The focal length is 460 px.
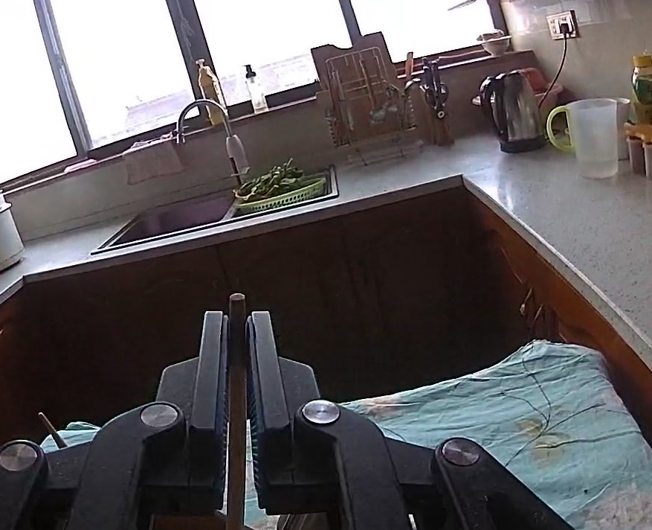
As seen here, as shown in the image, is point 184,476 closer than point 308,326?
Yes

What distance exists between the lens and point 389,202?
1.241 m

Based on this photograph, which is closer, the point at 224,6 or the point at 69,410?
the point at 69,410

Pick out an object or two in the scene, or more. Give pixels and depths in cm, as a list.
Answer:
- light green floral cloth [542, 440]: 43.4 cm

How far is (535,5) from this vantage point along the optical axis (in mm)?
1510

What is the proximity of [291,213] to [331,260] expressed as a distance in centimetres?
17.8

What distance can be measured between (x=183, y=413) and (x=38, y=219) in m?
2.183

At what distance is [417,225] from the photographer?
1270mm

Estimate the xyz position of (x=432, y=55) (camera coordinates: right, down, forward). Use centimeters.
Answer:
(50.5, -89.3, 183.9)

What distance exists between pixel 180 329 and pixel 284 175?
58.9 cm

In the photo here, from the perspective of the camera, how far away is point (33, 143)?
1863 millimetres

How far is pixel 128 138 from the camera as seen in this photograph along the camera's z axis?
186.6 cm

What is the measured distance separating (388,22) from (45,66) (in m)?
1.638

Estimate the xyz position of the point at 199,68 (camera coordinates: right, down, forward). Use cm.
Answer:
(-48.9, -78.6, 165.8)

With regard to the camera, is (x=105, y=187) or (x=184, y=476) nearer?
(x=184, y=476)

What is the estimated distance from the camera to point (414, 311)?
1.378 metres

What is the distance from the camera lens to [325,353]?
1423mm

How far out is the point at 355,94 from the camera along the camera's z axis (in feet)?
5.029
